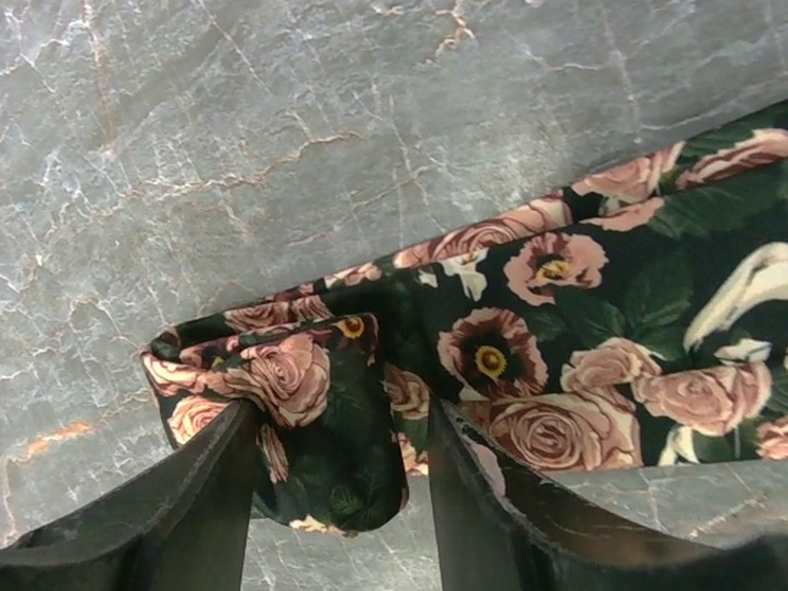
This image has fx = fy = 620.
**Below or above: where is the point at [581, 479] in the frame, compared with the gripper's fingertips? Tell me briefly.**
The point at [581, 479] appears below the gripper's fingertips in the frame.

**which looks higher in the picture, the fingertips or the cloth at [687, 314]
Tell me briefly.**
The cloth at [687, 314] is higher in the picture.

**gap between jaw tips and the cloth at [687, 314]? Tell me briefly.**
77 mm.

